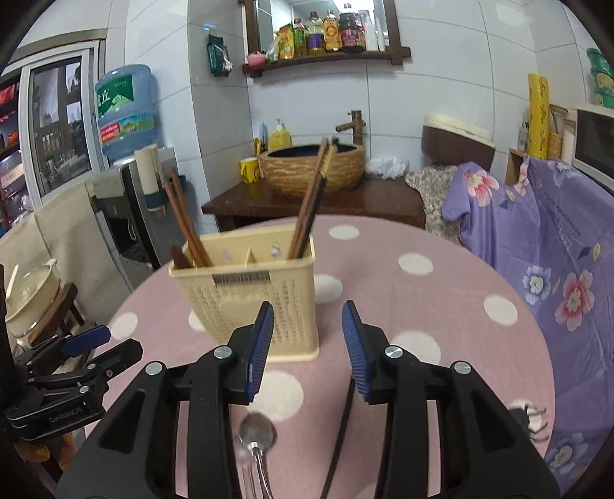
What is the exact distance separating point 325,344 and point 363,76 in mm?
1026

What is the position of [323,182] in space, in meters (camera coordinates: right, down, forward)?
(0.016, -0.066, 0.230)

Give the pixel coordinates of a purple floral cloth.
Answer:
(549, 246)

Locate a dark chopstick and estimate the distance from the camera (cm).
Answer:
(340, 430), 19.1 cm

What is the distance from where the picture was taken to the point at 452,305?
31.7 centimetres

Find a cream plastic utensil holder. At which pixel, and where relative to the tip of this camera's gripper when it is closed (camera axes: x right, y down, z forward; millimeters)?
[250, 299], offset (-56, 13, 86)

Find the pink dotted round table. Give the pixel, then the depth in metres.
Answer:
[441,307], 0.318 metres

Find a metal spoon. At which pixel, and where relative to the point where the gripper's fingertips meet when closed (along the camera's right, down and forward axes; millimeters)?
(257, 430), offset (-54, 156, 60)

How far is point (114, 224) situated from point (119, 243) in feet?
0.348

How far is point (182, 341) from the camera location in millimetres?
306

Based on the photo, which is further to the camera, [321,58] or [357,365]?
[321,58]

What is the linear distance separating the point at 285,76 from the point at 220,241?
1.021 m

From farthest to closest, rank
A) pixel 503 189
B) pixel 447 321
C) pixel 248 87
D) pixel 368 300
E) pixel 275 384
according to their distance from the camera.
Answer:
pixel 248 87, pixel 503 189, pixel 368 300, pixel 447 321, pixel 275 384

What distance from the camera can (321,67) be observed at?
0.830 meters

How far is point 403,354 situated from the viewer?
7.5 centimetres

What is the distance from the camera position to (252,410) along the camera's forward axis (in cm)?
21.6

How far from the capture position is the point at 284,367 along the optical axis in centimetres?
26.8

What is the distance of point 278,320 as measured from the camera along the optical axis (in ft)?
0.774

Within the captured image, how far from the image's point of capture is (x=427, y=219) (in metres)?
0.611

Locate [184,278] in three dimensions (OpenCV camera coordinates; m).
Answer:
(-0.116, 0.028, 0.199)

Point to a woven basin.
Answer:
[309, 168]

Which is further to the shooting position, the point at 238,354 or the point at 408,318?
the point at 408,318

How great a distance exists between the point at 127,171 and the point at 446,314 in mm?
982
